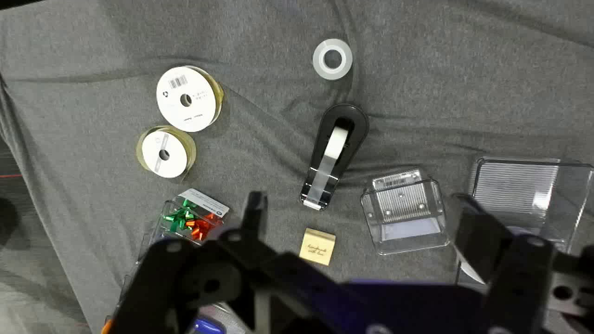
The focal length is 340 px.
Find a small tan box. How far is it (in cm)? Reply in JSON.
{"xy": [316, 246], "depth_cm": 57.2}
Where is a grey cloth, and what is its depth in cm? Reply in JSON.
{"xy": [467, 81], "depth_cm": 45.5}
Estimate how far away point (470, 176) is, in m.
0.50
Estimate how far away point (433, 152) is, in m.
0.50
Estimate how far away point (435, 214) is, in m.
0.52
